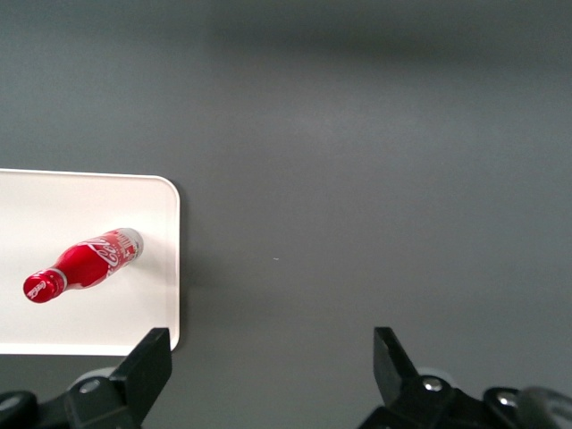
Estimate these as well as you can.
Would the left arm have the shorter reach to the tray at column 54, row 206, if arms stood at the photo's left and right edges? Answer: Yes
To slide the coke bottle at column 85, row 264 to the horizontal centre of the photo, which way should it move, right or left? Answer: Right
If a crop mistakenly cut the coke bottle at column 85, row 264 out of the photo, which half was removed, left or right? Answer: Left
